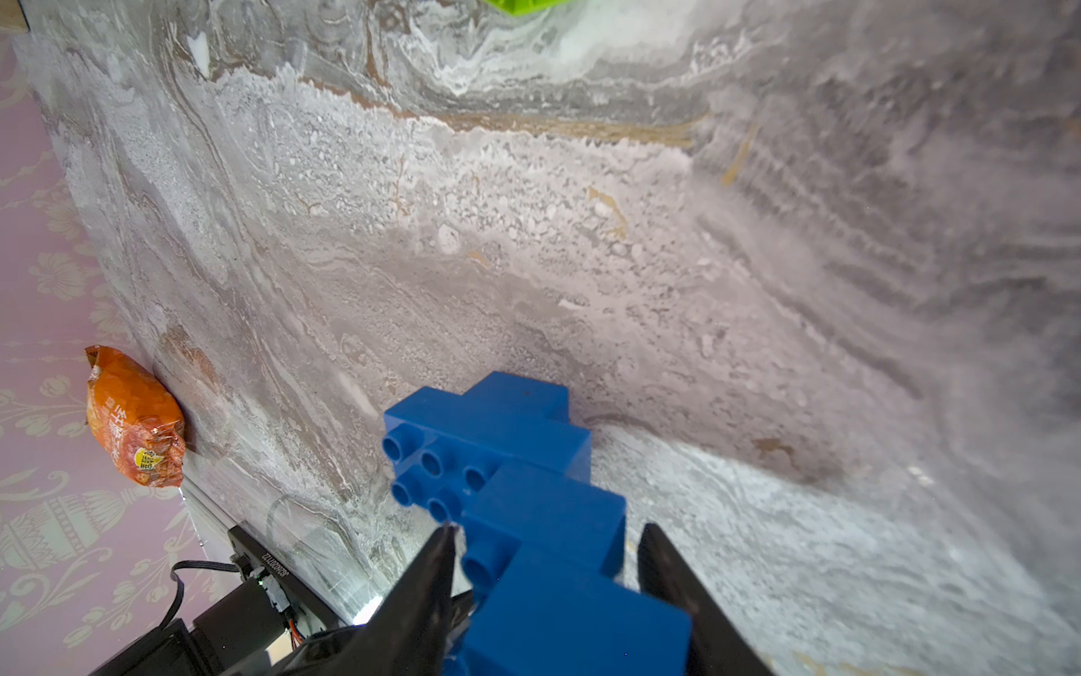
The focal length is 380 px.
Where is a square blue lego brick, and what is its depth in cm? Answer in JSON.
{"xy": [561, 621], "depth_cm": 6.4}
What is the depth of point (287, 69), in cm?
16.0
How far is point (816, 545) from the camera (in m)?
0.103
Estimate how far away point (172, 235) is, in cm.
28.4
